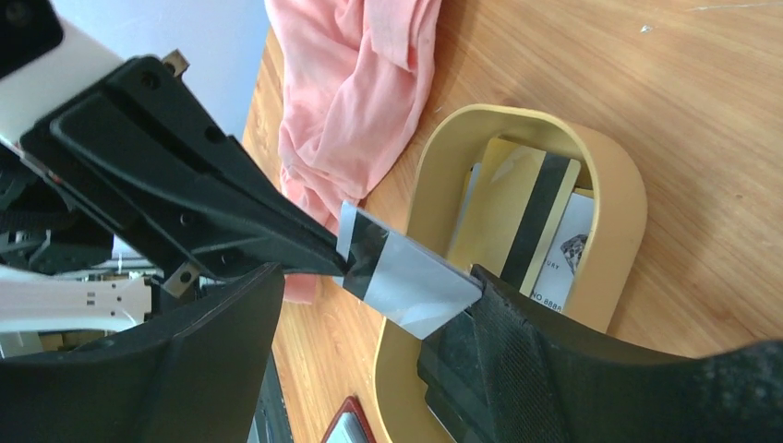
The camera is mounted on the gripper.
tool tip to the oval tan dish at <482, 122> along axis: 7.6cm
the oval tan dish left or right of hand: right
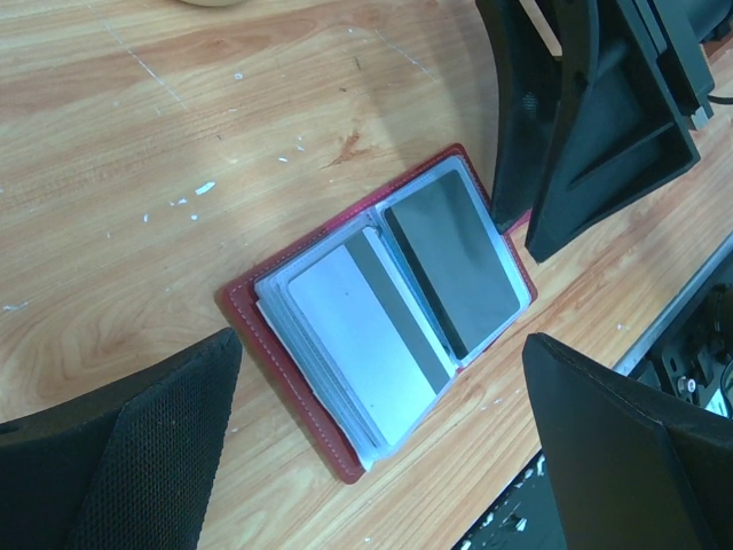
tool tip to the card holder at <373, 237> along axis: 8.0cm
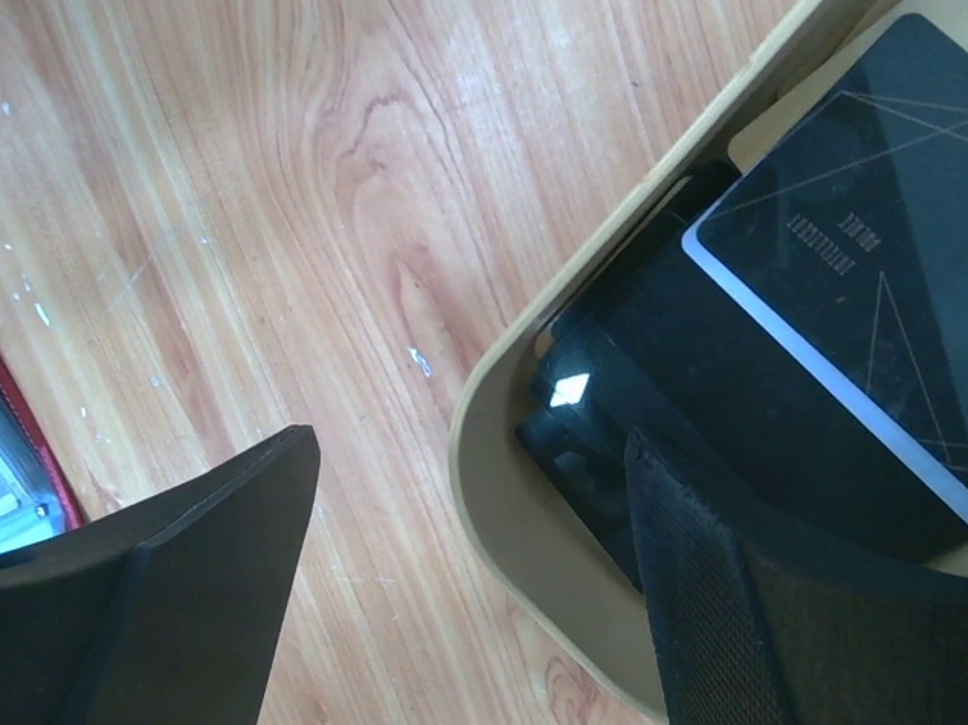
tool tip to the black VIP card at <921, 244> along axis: 1.4cm
